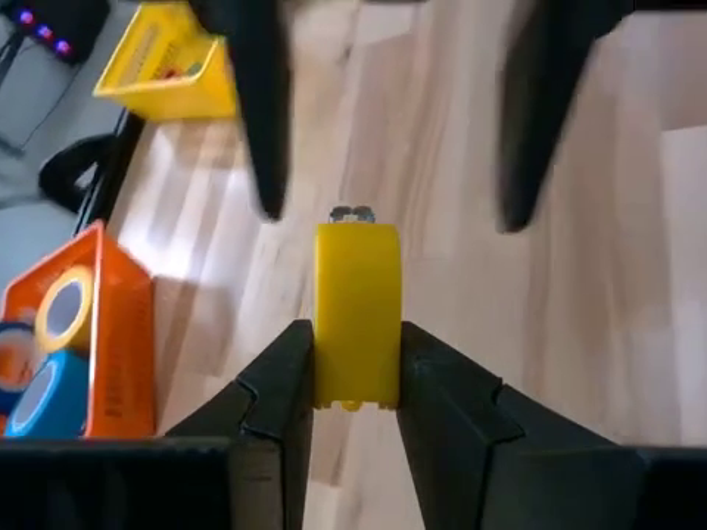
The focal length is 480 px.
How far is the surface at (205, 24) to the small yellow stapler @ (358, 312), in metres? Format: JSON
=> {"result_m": 0.108}
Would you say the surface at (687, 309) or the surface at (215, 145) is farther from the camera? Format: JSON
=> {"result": "surface at (215, 145)"}
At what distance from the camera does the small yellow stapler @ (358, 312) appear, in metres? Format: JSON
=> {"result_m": 0.093}
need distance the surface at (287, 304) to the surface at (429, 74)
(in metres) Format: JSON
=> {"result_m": 0.168}
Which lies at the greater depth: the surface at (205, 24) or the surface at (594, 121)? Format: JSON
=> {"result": "surface at (594, 121)"}
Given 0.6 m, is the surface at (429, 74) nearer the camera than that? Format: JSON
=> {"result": true}
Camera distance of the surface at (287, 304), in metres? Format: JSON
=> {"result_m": 0.284}
